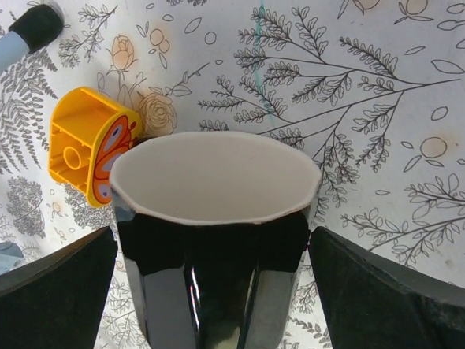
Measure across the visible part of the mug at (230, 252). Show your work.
Real size ≈ 6.7 cm
Endpoints: (124, 255), (303, 251)
Size in pixels = √((303 − 124)² + (255 − 251)²) = 179 px
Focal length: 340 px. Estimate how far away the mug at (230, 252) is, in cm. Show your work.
Distance = focal length × real size / size in pixels = 340 × 6.7 / 179 = 12.7 cm
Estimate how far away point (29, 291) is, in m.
0.082
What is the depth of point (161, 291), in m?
0.126
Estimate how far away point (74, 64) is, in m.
0.213
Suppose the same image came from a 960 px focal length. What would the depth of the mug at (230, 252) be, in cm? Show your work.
Distance = focal length × real size / size in pixels = 960 × 6.7 / 179 = 35.9 cm
